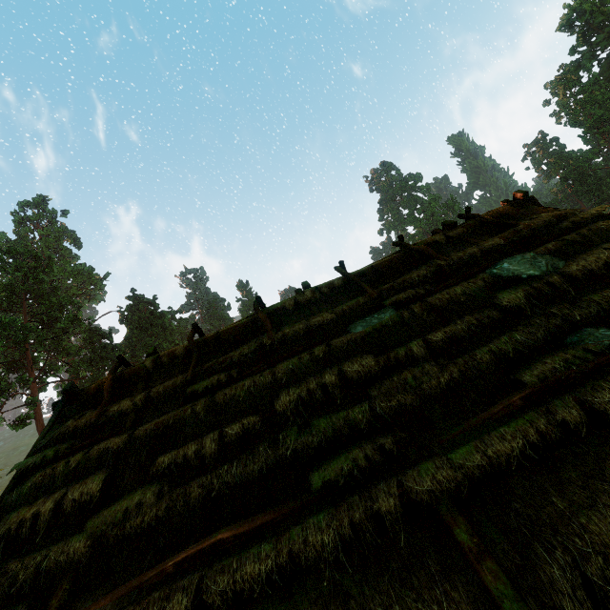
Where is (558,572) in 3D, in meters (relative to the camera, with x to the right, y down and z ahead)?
(1.83, 1.93, 2.20)

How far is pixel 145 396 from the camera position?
5984mm

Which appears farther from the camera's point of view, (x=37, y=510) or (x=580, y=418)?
(x=37, y=510)

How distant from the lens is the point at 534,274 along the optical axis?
16.0 feet

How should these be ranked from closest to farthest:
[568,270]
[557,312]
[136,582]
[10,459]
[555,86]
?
[136,582], [557,312], [568,270], [555,86], [10,459]

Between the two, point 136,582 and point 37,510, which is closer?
point 136,582

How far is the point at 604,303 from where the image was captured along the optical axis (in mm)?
4051

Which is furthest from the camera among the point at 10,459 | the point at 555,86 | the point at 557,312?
the point at 10,459

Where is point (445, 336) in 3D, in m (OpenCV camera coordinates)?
(2.10, 0.48, 4.57)

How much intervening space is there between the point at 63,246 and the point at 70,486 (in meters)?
69.4

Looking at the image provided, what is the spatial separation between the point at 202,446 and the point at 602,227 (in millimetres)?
7698

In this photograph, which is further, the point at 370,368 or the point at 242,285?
the point at 242,285

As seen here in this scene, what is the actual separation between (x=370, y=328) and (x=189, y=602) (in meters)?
4.04

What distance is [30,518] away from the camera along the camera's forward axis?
13.8 feet

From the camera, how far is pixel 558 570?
221 centimetres

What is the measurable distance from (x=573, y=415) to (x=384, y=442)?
1.81m

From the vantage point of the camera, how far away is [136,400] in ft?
19.6

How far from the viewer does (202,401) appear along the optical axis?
509 centimetres

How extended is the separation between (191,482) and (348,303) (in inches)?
162

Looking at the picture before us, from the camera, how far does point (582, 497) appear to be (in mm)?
2492

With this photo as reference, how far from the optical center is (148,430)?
5008mm

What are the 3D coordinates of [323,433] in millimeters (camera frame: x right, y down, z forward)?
(233, 1604, 3816)

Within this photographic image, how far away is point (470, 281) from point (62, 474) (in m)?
7.51
